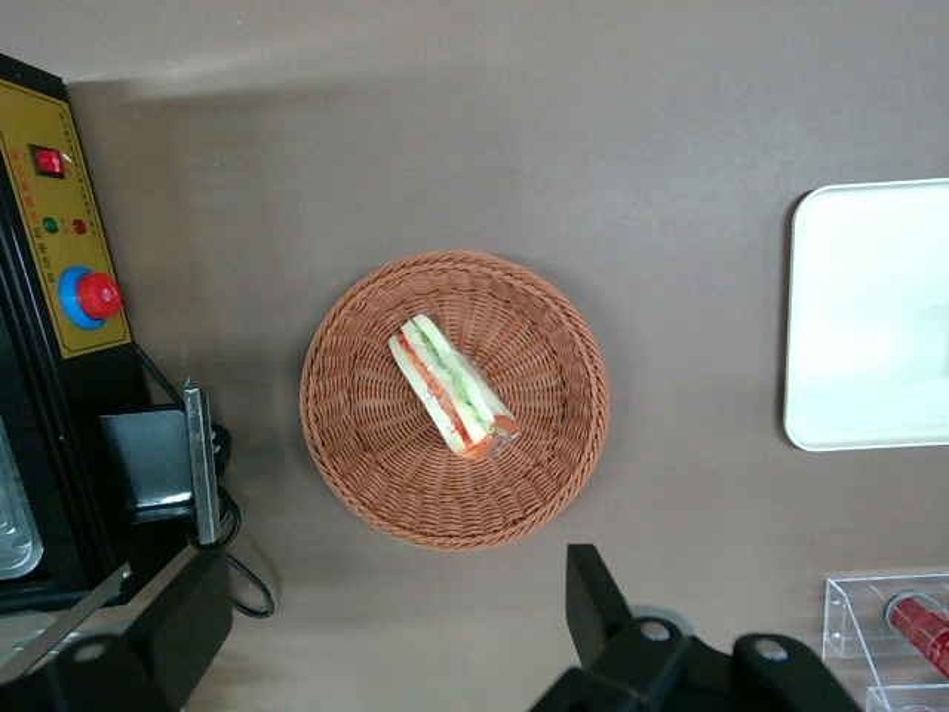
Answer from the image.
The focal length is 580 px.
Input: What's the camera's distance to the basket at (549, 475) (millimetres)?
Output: 580
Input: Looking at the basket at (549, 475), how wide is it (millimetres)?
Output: 290
